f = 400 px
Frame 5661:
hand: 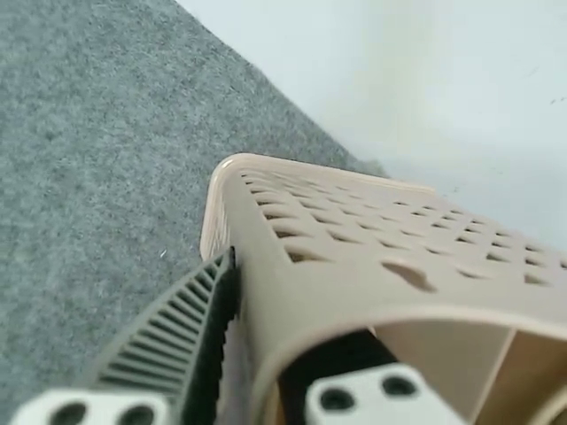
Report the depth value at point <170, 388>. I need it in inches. 3.1 inches
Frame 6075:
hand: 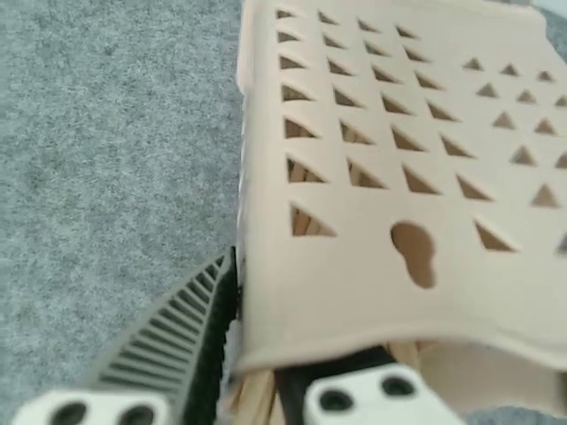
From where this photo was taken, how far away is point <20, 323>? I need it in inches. 8.4 inches
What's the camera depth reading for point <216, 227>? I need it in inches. 8.9 inches
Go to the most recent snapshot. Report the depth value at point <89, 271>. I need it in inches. 8.6 inches
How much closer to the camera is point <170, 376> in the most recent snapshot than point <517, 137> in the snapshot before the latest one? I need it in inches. 6.8 inches
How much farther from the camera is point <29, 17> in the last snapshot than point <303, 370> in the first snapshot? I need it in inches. 5.4 inches
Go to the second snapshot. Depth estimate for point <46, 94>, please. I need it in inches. 8.6 inches
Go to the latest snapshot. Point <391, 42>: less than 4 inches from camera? Nope
